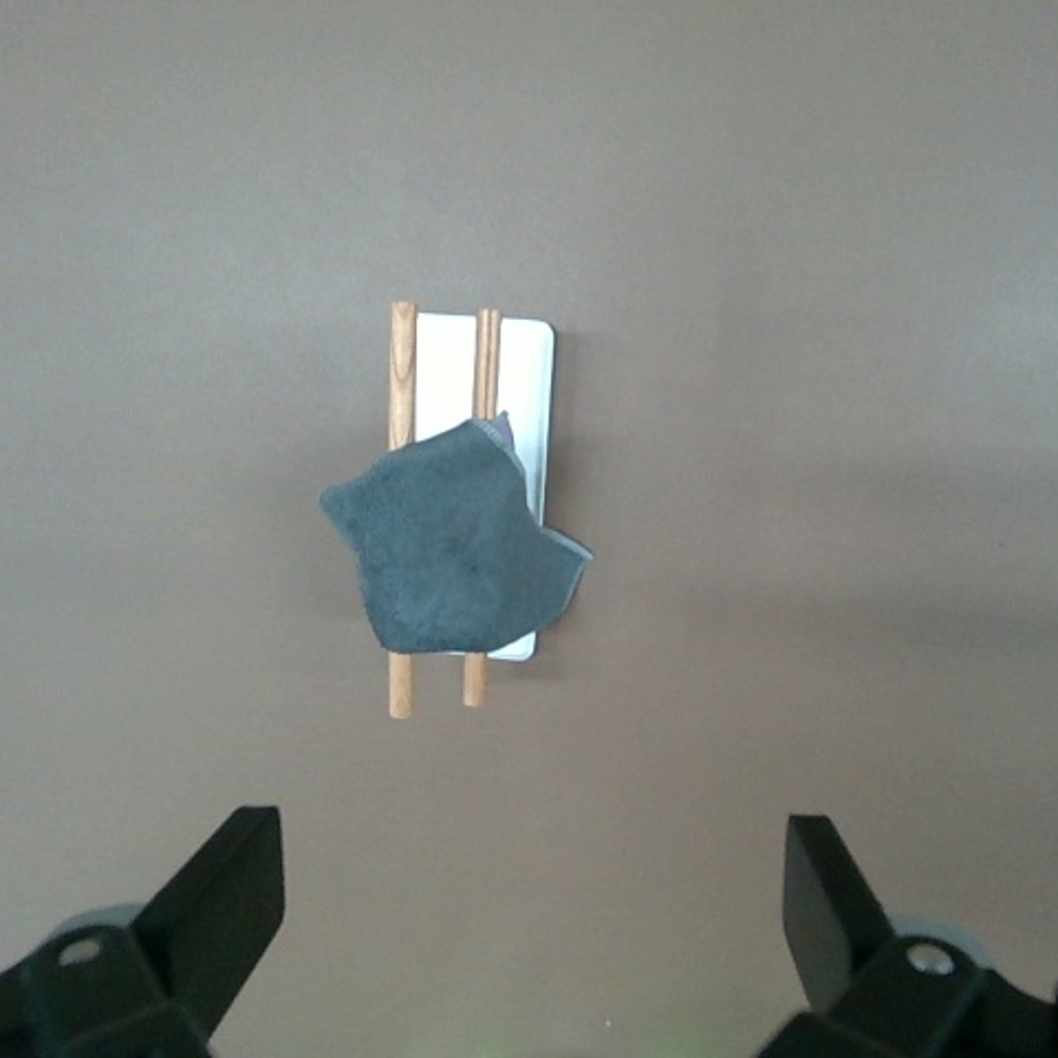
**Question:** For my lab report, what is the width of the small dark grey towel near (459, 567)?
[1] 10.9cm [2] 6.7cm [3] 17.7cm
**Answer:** 1

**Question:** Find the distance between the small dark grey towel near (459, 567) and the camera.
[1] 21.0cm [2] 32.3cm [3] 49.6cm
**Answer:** 3

